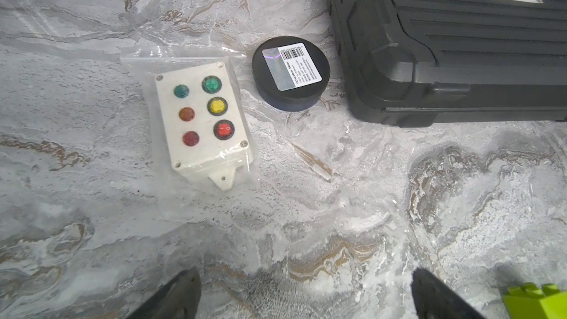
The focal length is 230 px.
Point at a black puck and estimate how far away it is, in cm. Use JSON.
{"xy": [291, 71], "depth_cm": 23.6}
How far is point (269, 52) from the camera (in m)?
0.241
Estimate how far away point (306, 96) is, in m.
0.226
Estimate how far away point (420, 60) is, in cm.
18.6
